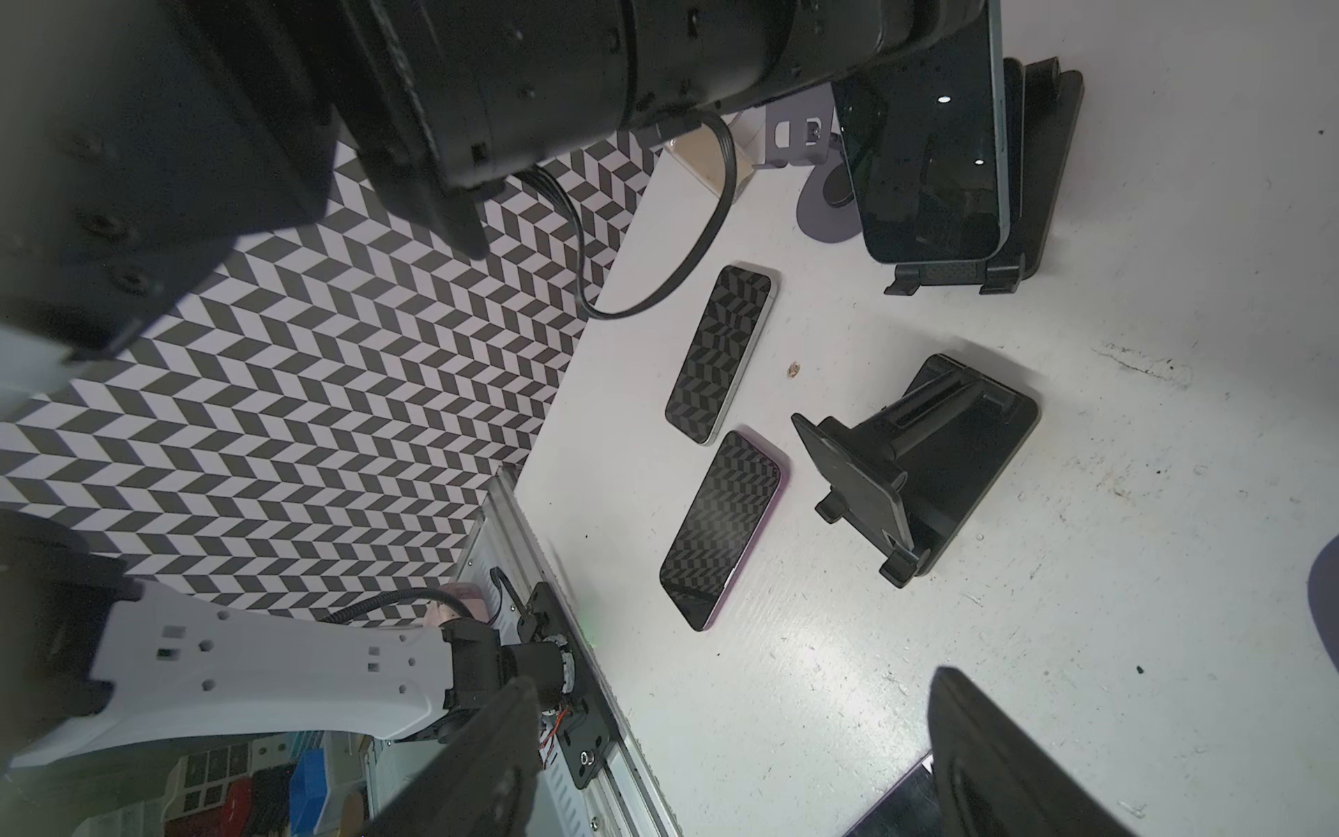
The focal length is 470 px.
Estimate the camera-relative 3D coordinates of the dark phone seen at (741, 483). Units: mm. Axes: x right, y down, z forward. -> (26, 33, 371)
